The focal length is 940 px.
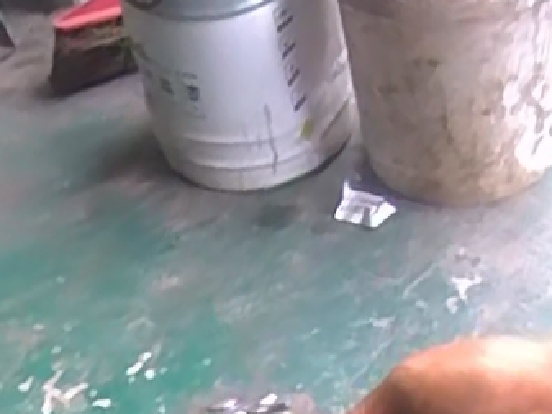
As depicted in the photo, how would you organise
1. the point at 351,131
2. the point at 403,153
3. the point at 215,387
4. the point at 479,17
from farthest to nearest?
the point at 351,131
the point at 403,153
the point at 215,387
the point at 479,17

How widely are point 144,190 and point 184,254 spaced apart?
13.2 cm

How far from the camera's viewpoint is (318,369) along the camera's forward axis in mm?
952

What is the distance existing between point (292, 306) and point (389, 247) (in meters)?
0.130

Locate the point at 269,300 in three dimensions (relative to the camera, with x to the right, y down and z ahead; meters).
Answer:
(-0.006, 0.100, 1.020)

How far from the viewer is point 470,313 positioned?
98.1 cm

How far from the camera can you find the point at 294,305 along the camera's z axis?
1.013m

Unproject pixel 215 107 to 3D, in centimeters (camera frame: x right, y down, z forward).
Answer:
(-6.6, -11.2, 106.2)

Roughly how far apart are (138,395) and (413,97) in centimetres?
41.2

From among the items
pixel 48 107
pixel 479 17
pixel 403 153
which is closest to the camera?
pixel 479 17

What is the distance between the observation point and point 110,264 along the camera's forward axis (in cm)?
109.0

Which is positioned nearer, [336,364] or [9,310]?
[336,364]

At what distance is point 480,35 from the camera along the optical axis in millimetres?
897

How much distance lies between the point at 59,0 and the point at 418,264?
2.396 ft

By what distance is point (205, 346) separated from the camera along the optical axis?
99.2 centimetres

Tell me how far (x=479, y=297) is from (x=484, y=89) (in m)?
0.222

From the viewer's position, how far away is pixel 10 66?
4.564ft

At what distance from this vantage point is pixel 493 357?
37.8 centimetres

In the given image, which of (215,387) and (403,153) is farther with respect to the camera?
(403,153)

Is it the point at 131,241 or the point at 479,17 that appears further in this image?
the point at 131,241

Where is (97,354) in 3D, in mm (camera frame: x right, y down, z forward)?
(-182, 152, 1009)

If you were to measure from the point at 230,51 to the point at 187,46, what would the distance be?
0.044 m

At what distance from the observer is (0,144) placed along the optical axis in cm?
129.6
